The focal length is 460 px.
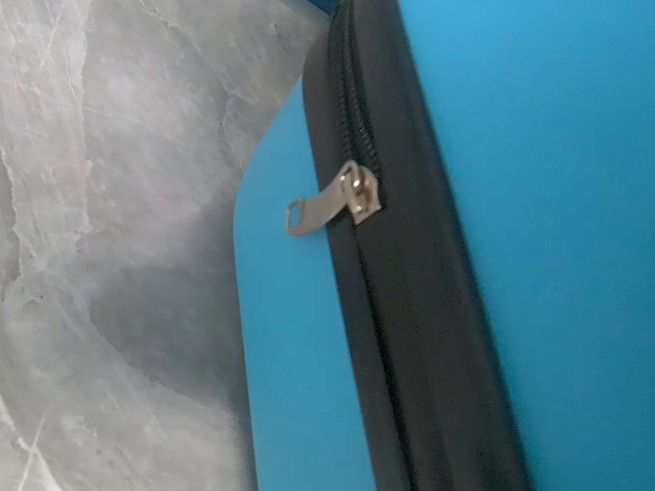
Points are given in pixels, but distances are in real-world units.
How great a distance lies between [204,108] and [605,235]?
19.2 centimetres

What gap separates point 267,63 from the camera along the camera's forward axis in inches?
10.59

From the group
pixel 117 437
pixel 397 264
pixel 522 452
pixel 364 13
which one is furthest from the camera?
pixel 117 437

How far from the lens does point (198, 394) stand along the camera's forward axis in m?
0.183

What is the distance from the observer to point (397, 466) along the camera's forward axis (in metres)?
0.104

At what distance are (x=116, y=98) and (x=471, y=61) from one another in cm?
16.2

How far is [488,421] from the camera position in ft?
0.287

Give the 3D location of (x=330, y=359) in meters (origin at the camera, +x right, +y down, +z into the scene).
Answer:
(0.000, 0.030, 0.129)

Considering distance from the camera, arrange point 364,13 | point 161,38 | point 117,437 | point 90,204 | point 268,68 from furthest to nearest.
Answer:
1. point 268,68
2. point 161,38
3. point 90,204
4. point 117,437
5. point 364,13

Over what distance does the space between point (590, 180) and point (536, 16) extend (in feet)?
0.108

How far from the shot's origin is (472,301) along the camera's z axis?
0.096m

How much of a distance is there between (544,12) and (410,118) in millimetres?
27

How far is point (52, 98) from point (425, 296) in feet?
0.588

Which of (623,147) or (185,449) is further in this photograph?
(185,449)

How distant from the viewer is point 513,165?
0.098 m

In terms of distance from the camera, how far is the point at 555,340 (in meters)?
0.087

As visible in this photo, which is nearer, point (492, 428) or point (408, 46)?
point (492, 428)

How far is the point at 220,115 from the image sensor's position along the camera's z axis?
0.237 m

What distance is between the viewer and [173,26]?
239mm

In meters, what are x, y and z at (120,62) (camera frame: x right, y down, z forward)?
(-0.101, -0.083, 0.213)

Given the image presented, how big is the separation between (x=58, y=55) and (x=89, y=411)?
15.2cm

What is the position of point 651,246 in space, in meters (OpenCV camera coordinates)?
(0.045, 0.001, 0.082)

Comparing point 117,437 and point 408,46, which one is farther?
point 117,437
